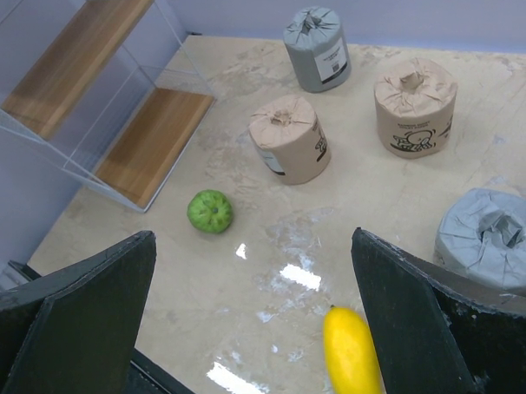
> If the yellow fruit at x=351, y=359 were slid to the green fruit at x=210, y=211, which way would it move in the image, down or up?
up
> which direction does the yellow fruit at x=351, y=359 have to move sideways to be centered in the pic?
left
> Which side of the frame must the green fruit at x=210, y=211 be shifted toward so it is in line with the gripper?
right
